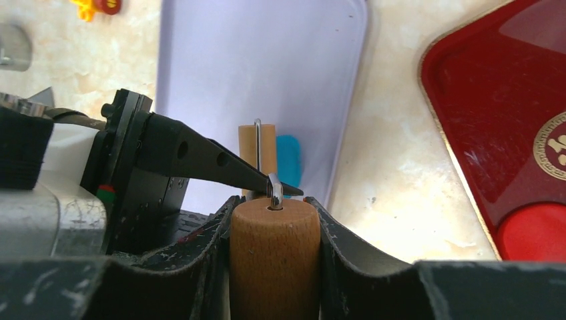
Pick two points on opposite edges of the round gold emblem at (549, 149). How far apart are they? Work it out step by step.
Actual size: about 4.3 cm
Edge pixels: (549, 120), (549, 175)
Size in the image = 175 - 120 = 55 px
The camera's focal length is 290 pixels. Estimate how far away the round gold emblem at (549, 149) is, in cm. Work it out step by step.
Depth = focal length * actual size / size in the image = 290 * 4.3 / 55 = 22.7 cm
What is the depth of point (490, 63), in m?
0.224
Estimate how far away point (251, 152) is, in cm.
19.4
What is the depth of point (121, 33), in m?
0.352
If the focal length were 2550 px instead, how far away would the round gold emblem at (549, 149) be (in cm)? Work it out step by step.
Depth = focal length * actual size / size in the image = 2550 * 4.3 / 55 = 199.4 cm
